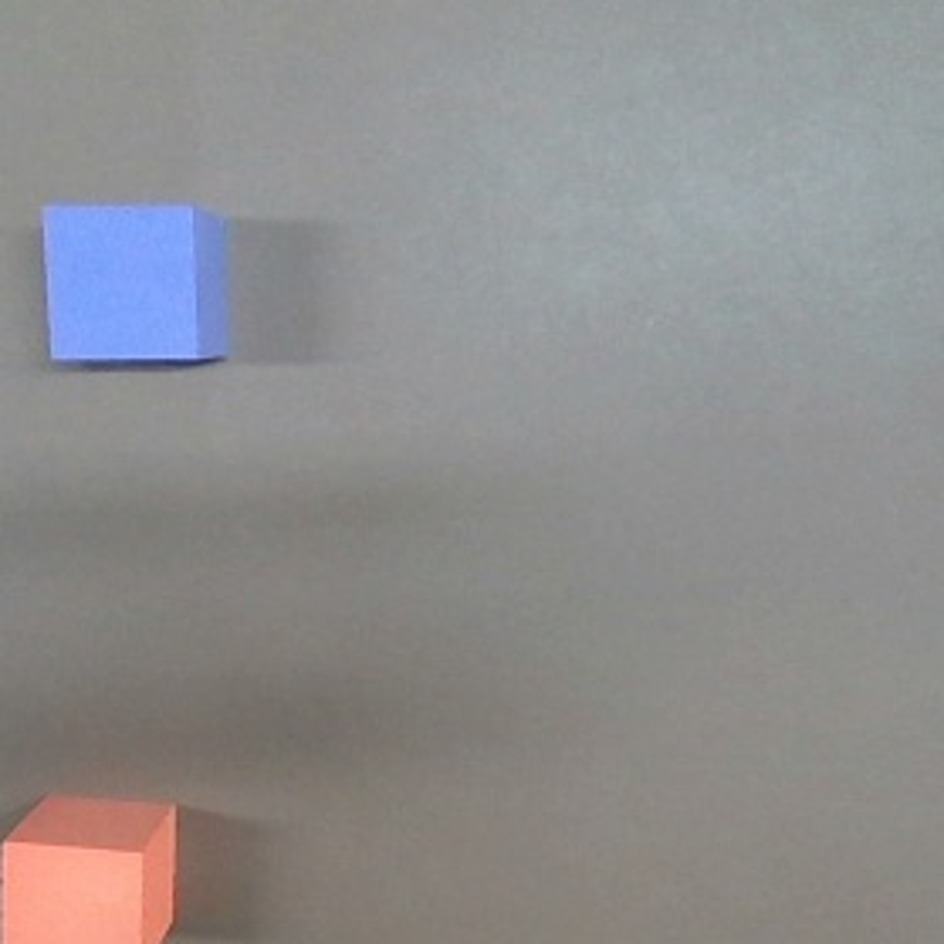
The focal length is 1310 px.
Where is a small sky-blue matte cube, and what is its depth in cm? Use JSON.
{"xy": [133, 268], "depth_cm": 51.1}
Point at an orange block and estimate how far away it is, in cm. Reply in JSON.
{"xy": [89, 861], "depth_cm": 56.3}
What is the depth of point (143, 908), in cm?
57.2
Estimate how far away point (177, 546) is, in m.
0.595
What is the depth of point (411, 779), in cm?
61.4
